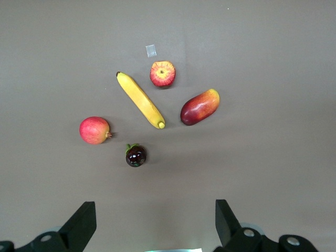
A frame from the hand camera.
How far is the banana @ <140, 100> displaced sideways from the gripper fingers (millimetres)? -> 69 left
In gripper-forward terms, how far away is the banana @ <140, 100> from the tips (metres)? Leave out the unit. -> 0.394
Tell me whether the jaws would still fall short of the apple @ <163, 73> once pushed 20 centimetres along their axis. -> Yes.
